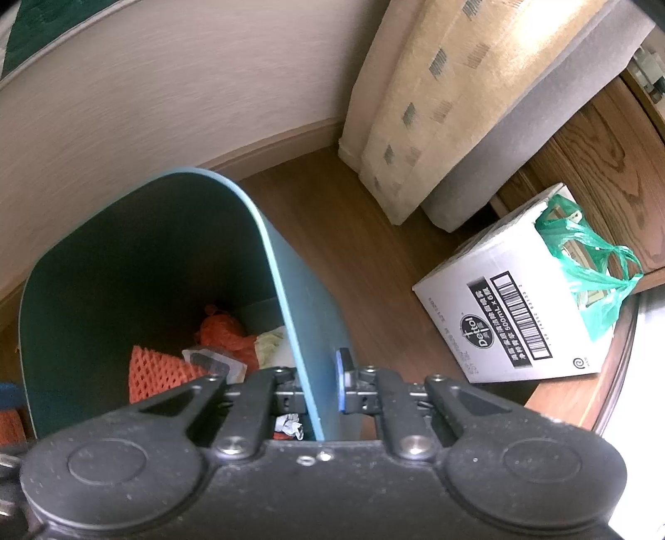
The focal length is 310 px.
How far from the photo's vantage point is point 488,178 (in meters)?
0.342

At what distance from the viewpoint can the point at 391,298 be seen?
1.361 feet

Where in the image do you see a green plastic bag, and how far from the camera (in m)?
(589,274), 0.221 m

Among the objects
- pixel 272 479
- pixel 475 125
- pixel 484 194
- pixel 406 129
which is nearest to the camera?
pixel 272 479

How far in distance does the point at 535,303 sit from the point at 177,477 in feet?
1.040

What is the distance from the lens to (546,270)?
0.233 meters

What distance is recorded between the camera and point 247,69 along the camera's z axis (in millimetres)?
237

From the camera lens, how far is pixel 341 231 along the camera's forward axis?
0.424 meters

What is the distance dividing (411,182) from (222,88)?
0.783 ft

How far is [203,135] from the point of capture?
28.8cm

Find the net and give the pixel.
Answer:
[154, 370]

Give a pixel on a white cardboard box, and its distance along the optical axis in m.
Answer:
(511, 323), 0.295 m

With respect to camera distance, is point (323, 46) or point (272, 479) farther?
point (323, 46)

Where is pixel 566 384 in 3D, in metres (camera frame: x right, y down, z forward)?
(0.262, 0.115, 0.254)

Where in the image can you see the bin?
(282, 266)

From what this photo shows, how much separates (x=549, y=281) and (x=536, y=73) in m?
0.185

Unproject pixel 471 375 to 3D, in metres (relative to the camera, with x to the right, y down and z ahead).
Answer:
(0.203, 0.136, 0.397)

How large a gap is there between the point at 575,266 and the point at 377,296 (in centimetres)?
25.5

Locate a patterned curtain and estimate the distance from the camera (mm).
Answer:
(436, 104), 245 mm

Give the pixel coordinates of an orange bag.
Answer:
(224,332)

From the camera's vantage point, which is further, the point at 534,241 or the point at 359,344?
the point at 359,344

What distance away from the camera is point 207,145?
0.307m

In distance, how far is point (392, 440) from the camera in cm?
5.5
